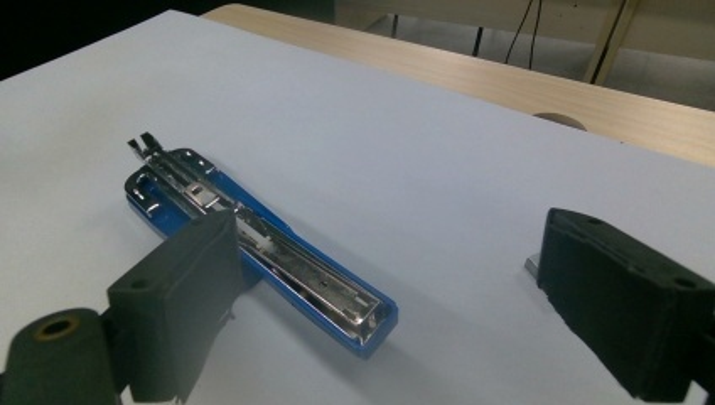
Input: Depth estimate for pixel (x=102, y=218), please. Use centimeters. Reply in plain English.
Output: From the viewpoint of this photo, pixel (x=102, y=218) is 25.2 centimeters away.
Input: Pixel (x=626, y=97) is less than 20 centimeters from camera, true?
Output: no
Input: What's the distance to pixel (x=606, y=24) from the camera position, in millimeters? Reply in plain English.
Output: The camera sees pixel (x=606, y=24) at a depth of 1132 millimeters.
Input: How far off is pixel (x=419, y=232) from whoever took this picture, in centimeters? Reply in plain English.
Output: From the lens, pixel (x=419, y=232) is about 21.5 centimeters away.
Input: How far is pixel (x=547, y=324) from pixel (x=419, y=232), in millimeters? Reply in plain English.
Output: The distance of pixel (x=547, y=324) from pixel (x=419, y=232) is about 80 millimeters.
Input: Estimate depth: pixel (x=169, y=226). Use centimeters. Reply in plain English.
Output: Seen from the camera, pixel (x=169, y=226) lies at a depth of 22.7 centimeters.
